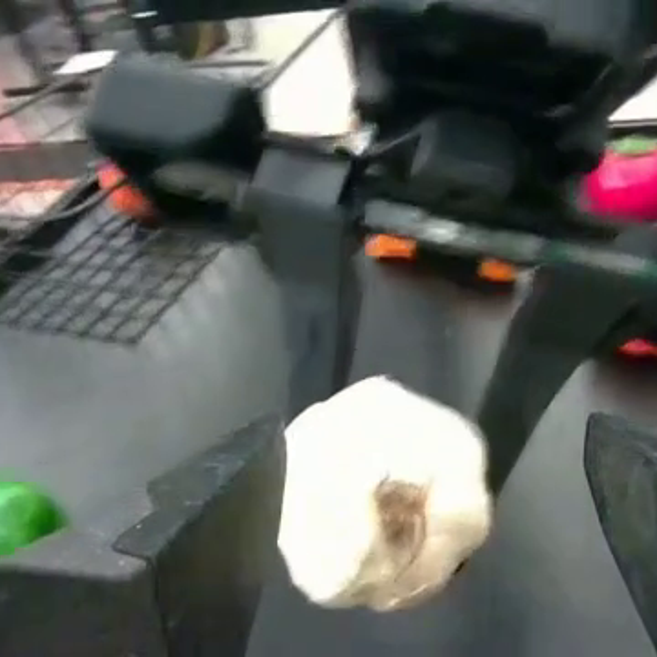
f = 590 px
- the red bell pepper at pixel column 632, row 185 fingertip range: 385 mm
